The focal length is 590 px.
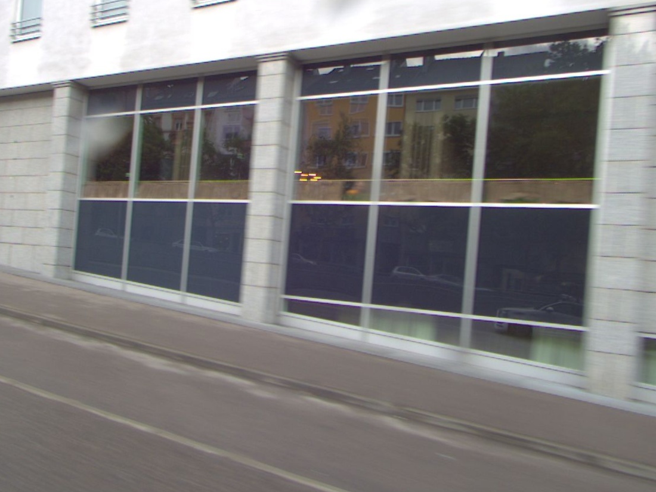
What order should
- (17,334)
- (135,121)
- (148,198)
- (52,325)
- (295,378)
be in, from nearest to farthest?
1. (295,378)
2. (17,334)
3. (52,325)
4. (148,198)
5. (135,121)

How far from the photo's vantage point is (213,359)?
25.9 feet

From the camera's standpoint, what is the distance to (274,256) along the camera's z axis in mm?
12151

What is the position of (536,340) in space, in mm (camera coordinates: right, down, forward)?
(3583, 1583, 10560)

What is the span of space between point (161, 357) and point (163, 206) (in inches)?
256

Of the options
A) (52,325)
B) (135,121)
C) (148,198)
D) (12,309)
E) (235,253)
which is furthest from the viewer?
(135,121)

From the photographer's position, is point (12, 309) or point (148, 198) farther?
point (148, 198)

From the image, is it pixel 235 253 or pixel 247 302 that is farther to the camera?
pixel 235 253

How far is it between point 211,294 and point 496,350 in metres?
6.12

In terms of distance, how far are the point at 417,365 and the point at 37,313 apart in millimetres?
6361

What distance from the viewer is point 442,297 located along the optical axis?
1089cm

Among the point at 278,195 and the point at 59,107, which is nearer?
the point at 278,195

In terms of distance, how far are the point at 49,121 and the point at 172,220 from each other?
5.22 m

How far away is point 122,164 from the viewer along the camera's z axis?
23100 millimetres

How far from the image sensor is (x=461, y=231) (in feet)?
35.8

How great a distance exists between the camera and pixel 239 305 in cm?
1272

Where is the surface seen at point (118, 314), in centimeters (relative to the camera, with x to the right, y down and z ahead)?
(-381, 119, 1033)

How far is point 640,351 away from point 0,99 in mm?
17135

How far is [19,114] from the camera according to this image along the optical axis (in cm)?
1630

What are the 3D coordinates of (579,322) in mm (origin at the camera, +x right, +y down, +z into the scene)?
(4050, 1207, 9963)

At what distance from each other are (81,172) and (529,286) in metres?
11.3

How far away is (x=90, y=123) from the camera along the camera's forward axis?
15443 millimetres

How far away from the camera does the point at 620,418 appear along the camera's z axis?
24.9ft
